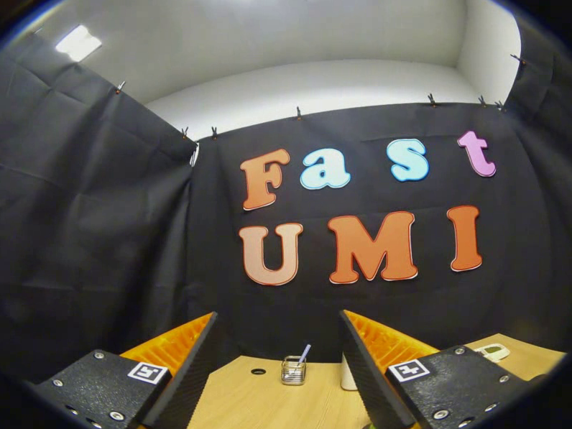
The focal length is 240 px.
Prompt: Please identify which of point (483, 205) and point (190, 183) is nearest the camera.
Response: point (483, 205)

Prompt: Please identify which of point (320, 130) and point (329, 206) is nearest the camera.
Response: point (329, 206)

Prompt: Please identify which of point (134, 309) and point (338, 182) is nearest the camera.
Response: point (134, 309)

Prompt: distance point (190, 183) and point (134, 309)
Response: 801 mm

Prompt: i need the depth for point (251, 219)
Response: 1052 mm

